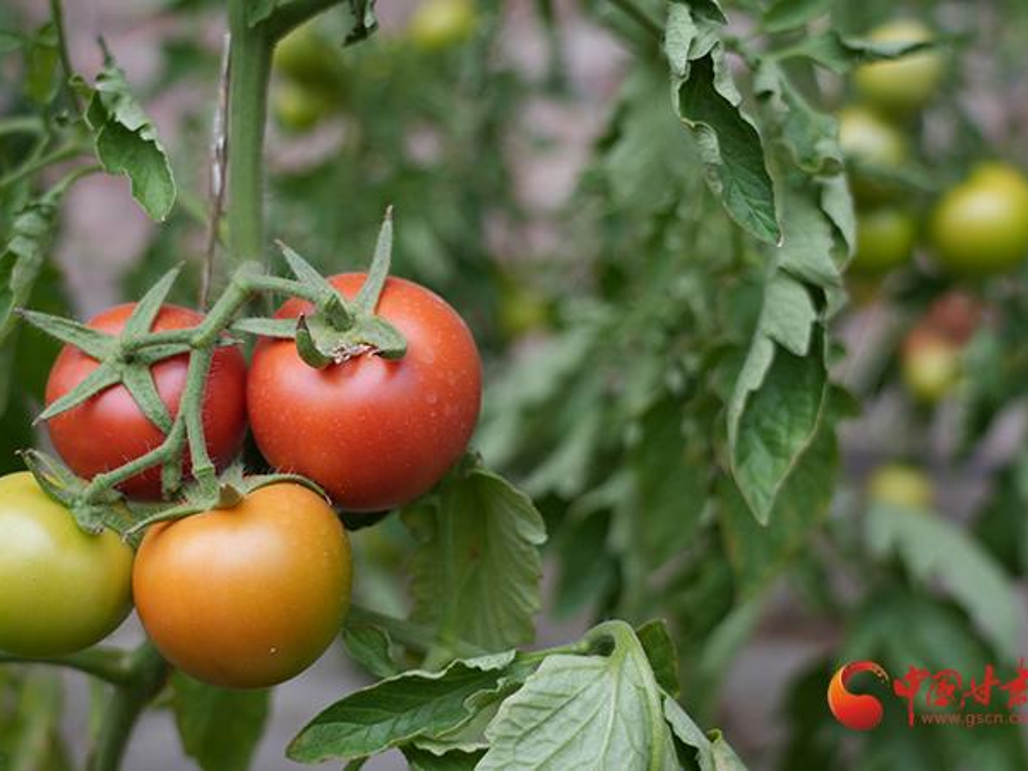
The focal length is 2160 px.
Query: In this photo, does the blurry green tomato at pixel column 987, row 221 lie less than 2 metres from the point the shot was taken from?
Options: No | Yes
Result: Yes
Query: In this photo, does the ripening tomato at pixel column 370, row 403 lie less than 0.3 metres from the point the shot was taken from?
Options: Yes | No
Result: No
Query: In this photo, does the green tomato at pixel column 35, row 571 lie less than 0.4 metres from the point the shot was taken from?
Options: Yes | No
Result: No
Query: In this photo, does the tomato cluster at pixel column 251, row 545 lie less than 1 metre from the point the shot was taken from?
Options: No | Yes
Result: Yes
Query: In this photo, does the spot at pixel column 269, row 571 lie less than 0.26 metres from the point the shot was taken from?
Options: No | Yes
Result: No
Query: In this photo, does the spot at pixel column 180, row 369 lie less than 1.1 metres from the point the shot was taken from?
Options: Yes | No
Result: Yes
